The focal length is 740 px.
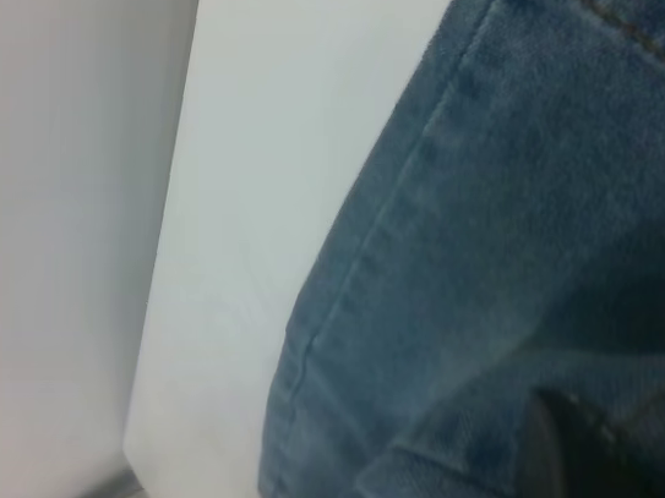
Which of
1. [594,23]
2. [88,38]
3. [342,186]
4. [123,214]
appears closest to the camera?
[594,23]

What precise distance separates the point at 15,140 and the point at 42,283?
154 millimetres

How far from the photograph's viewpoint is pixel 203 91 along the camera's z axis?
1.083ft

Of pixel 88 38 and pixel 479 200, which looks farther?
pixel 88 38

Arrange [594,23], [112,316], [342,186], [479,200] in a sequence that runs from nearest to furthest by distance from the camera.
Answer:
1. [594,23]
2. [479,200]
3. [342,186]
4. [112,316]

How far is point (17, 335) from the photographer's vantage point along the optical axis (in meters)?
0.554

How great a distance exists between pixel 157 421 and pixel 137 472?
226mm

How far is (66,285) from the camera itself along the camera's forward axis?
0.540 metres

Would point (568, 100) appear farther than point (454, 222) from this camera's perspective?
No

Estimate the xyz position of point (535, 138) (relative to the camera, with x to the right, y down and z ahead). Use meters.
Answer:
(0.051, -0.028, 0.190)

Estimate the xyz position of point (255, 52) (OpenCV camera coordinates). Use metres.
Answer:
(-0.029, -0.075, 0.283)

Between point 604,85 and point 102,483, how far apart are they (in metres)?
0.950

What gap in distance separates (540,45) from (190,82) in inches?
7.80

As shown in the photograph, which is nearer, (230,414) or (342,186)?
(342,186)

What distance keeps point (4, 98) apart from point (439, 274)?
24.6 cm

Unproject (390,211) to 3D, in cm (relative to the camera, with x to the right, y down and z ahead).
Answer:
(2.0, -1.3, 25.3)

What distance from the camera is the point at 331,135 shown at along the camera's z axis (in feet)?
0.873

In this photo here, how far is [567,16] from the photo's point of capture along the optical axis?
0.169 m

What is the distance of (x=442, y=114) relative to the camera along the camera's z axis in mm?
213

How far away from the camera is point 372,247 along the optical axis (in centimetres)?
27.1

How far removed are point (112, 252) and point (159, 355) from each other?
108 mm

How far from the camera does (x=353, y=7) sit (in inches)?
8.95

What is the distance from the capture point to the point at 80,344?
0.628 metres
